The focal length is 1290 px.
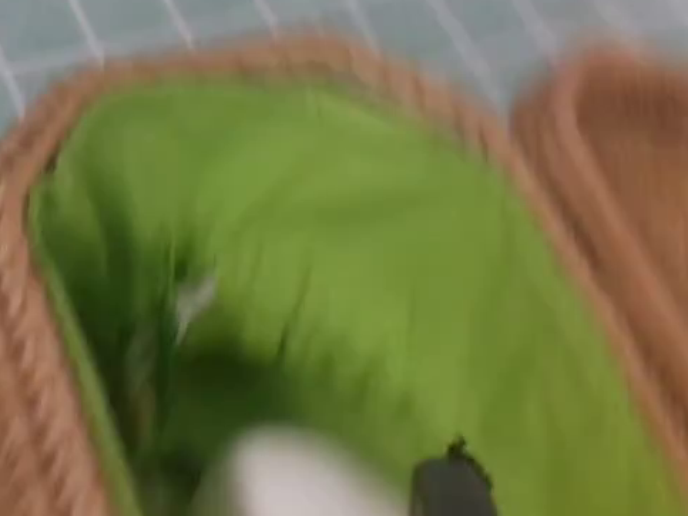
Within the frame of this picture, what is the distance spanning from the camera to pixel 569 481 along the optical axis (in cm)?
37.0

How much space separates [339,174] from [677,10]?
33.6 cm

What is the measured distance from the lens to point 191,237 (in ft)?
1.26

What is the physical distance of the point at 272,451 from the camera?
387 mm

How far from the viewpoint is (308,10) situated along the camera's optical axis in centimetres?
59.2

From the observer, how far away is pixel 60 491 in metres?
0.29

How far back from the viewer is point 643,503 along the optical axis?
343 mm

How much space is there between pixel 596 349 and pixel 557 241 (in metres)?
0.04

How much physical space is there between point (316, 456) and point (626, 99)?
7.75 inches

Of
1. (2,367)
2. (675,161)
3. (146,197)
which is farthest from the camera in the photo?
(675,161)

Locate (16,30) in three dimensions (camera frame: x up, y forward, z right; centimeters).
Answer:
(9.8, 54.1, -14.0)

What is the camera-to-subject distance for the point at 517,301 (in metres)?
0.38

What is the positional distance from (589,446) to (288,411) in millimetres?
100

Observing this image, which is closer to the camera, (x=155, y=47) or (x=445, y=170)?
(x=445, y=170)

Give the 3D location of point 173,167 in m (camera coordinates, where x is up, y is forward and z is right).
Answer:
(0.026, 0.364, -0.048)

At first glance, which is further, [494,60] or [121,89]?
[494,60]

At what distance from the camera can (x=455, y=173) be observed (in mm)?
376

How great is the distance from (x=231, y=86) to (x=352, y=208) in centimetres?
5.3

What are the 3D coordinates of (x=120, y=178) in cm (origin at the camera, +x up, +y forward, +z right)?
(2.2, 35.5, -6.2)

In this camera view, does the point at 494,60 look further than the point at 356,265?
Yes

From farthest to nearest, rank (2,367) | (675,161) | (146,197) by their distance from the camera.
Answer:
(675,161), (146,197), (2,367)

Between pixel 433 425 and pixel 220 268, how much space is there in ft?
0.28

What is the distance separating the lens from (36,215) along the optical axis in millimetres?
329
